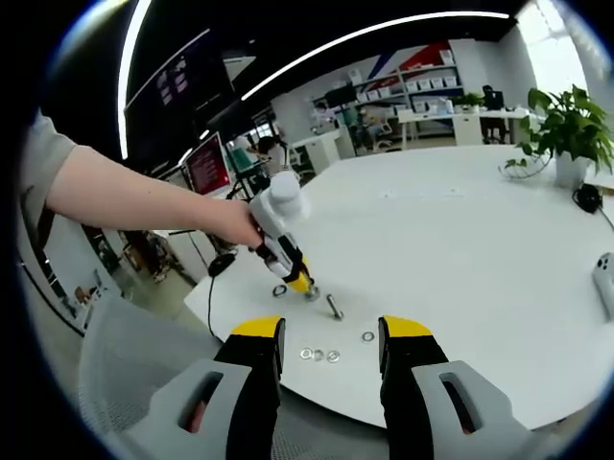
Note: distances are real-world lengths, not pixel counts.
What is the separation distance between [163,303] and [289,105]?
617.2cm

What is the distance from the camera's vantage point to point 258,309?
1.324 ft

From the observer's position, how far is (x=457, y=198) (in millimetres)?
486

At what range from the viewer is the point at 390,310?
30.1 cm

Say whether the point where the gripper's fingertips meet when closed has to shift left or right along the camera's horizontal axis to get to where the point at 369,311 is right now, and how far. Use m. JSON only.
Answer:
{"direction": "right", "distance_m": 0.065}

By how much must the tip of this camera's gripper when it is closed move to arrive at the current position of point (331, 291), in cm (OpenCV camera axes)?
(0.3, 6.5, 25.6)

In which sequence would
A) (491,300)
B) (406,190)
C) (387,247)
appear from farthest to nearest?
1. (406,190)
2. (387,247)
3. (491,300)

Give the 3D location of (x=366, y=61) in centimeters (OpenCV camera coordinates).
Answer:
(113.5, -445.2, 392.8)

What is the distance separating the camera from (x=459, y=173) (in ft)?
1.98

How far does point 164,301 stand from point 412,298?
3088 millimetres

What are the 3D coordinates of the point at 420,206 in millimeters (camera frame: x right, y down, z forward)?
(270, -65, 522)

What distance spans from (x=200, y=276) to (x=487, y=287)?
248.8 centimetres

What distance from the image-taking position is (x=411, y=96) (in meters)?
3.89

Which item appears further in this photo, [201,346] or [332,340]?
[201,346]

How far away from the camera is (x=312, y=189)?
0.97m

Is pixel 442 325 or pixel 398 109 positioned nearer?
pixel 442 325

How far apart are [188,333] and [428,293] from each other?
1.830 ft

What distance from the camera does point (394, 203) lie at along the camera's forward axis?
0.58m

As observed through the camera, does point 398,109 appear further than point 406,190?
Yes

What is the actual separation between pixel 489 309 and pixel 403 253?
21.6 centimetres

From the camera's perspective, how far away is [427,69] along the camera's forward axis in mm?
3202

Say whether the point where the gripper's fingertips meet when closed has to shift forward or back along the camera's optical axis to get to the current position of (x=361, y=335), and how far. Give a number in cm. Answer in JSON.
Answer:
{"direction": "forward", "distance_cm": 15.2}

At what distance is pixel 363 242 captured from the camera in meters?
0.48

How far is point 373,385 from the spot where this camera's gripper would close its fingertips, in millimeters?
176

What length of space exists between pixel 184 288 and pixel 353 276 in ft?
8.91

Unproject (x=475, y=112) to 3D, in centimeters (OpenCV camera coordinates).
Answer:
(227.2, -176.4, 203.1)

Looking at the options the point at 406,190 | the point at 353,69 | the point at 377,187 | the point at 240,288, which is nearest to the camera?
the point at 240,288
